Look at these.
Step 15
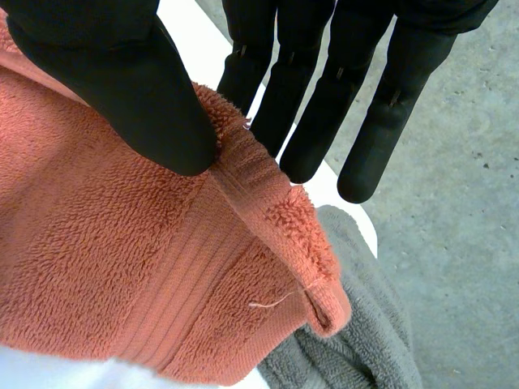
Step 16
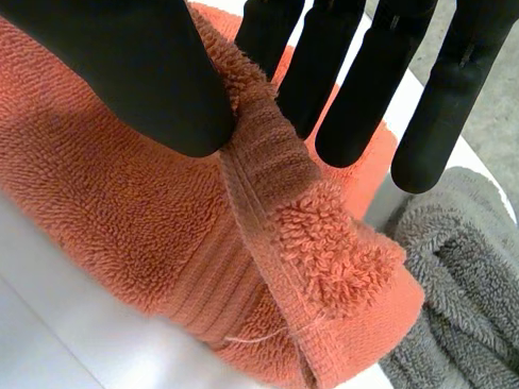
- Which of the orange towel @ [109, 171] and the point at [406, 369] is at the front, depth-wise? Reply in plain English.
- Between the orange towel @ [109, 171] and the point at [406, 369], the one that comes first in depth is the orange towel @ [109, 171].
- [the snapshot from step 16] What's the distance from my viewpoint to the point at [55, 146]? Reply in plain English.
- The z-distance from the camera to the point at [55, 146] is 15.7 centimetres.
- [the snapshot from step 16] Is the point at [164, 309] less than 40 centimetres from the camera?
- Yep.
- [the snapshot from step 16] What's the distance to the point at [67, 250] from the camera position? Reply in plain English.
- The point at [67, 250] is at a depth of 15.6 centimetres.
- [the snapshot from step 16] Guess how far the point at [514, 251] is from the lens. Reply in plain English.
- Along the camera's viewing axis, the point at [514, 251] is 29.1 centimetres out.
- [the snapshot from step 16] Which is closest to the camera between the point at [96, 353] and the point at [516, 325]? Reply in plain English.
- Between the point at [96, 353] and the point at [516, 325], the one more in the foreground is the point at [96, 353].
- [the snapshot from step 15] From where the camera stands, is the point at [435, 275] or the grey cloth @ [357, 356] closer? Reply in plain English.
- In the depth comparison of the point at [435, 275] and the grey cloth @ [357, 356], the closer one is the grey cloth @ [357, 356].
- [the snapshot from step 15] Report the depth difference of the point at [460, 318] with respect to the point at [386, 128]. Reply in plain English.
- The point at [460, 318] is farther from the camera than the point at [386, 128] by 55.8 centimetres.
